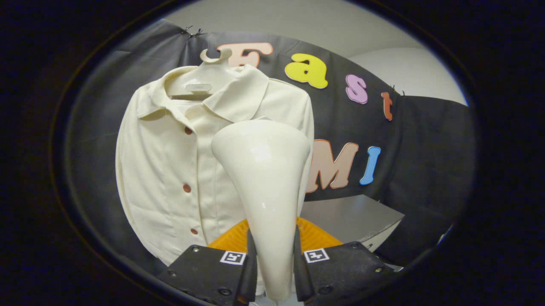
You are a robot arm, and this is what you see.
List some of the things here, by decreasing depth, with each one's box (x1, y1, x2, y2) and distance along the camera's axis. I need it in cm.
1. blue letter: [359, 146, 381, 185], 76.7 cm
2. orange letter: [381, 92, 393, 121], 74.2 cm
3. orange letter: [306, 139, 359, 193], 70.5 cm
4. pink letter: [346, 74, 368, 104], 65.2 cm
5. yellow letter: [285, 53, 328, 89], 55.9 cm
6. white clothes hanger: [165, 48, 240, 100], 19.0 cm

